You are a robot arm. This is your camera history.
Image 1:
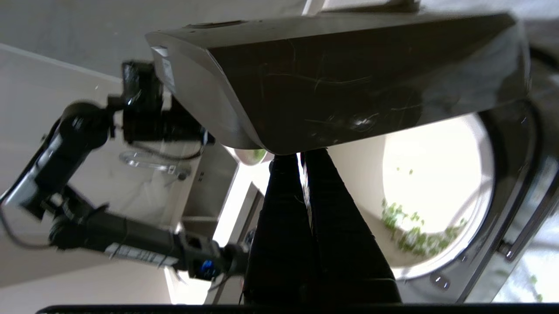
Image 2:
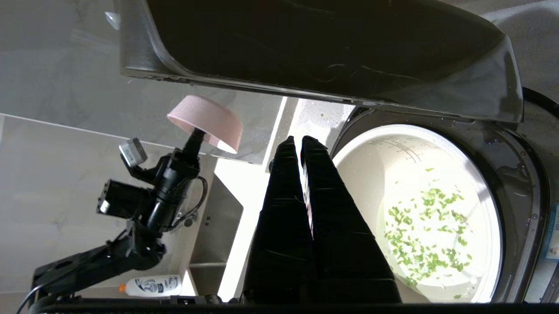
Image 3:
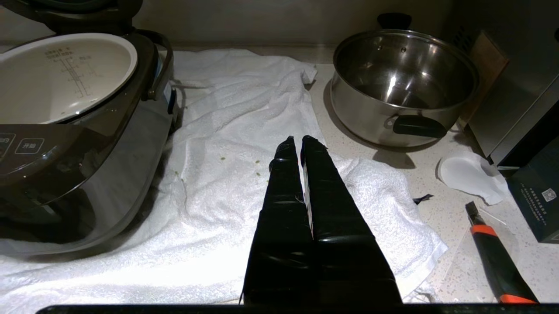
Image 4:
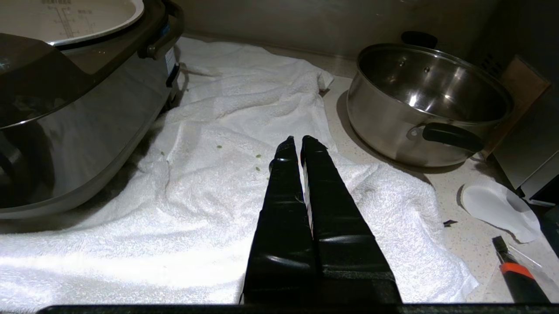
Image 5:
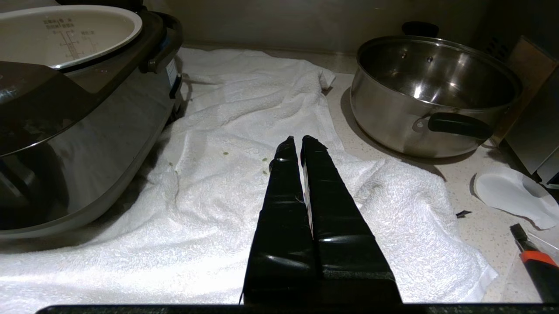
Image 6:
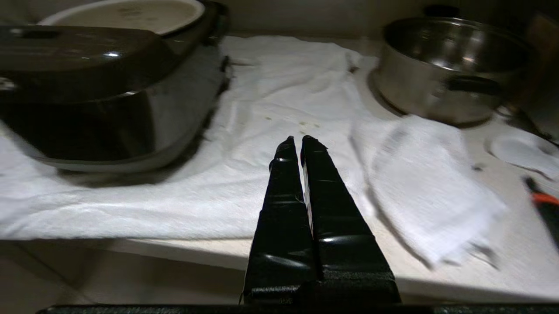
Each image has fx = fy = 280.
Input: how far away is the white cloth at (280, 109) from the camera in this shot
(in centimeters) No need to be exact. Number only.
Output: 52
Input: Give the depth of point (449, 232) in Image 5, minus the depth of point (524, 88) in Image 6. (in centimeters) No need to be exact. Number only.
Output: -21
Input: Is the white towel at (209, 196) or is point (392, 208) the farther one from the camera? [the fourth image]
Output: white towel at (209, 196)
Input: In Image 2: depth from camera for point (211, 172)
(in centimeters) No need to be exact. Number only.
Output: 131
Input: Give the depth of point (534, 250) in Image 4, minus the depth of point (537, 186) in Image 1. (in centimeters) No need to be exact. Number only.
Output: 15
